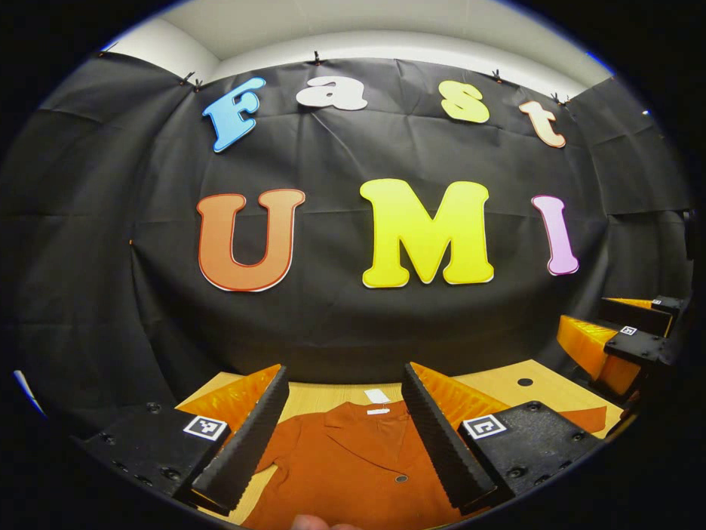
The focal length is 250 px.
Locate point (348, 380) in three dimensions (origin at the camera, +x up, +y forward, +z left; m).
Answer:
(-0.335, 0.551, 0.010)

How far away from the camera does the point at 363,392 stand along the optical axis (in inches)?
20.67

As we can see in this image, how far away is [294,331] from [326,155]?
0.484 m

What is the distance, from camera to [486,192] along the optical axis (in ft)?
1.786

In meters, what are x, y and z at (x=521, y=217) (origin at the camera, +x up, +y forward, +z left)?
(0.155, 0.549, -0.476)

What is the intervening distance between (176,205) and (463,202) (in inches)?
30.32

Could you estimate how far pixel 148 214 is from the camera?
0.512 meters

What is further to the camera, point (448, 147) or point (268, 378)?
point (448, 147)

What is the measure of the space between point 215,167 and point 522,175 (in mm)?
887

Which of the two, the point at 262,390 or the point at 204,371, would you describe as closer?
the point at 262,390

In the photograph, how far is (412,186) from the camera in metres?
0.536

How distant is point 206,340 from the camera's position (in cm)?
54.2

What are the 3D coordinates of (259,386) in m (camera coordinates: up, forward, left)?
(-0.074, 0.108, 0.051)

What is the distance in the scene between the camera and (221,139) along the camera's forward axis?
1.691 ft

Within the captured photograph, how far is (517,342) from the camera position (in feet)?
1.851

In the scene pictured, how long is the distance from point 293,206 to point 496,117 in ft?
2.325

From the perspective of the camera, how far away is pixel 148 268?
0.527 meters

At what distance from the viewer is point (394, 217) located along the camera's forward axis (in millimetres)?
535

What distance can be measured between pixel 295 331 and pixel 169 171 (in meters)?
0.637

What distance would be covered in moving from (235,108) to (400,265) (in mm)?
695

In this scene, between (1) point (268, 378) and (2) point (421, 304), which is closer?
(1) point (268, 378)
